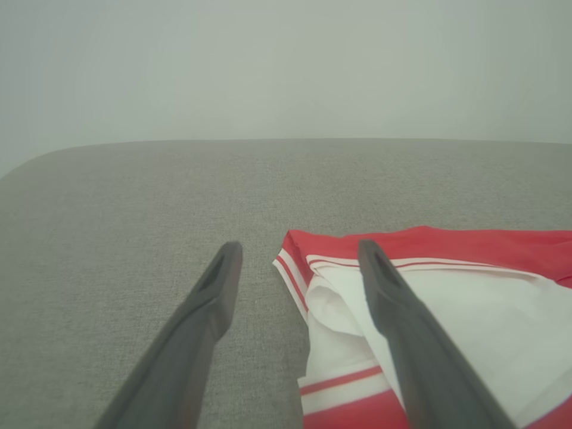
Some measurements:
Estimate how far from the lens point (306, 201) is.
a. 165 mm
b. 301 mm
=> b
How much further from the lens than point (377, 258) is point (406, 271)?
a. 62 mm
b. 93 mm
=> b
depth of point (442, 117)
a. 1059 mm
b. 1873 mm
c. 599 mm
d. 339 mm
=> c
